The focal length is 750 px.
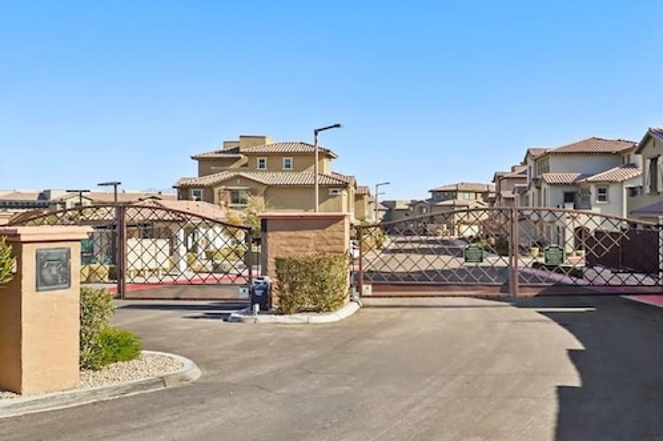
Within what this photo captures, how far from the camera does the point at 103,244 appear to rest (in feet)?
115

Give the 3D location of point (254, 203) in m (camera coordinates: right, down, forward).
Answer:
(-6.30, -1.41, 62.16)

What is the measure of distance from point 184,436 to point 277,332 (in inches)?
299

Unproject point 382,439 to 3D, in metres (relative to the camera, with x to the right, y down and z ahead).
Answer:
(0.51, 2.17, 7.41)

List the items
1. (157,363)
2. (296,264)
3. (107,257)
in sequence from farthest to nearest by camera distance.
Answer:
(107,257) > (296,264) > (157,363)

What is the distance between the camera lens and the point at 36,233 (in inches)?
359

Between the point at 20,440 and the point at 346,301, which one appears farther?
the point at 346,301

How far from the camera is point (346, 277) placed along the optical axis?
731 inches

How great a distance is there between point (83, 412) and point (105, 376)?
4.84 feet

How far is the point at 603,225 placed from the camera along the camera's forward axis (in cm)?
4986

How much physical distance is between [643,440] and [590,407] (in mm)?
1381

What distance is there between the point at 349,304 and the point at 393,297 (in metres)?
2.81

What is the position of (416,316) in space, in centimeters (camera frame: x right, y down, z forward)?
(202, 229, 1793)

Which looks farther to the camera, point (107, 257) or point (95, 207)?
point (107, 257)

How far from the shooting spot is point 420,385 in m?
9.97

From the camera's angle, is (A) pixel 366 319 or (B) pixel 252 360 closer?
(B) pixel 252 360

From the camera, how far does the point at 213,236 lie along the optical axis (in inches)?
1828

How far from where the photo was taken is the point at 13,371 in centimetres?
879

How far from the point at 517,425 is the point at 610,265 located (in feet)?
93.2

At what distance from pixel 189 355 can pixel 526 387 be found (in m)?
5.50

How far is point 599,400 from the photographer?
907 cm

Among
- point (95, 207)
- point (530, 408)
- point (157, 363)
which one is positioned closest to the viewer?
point (530, 408)

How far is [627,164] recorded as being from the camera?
195ft
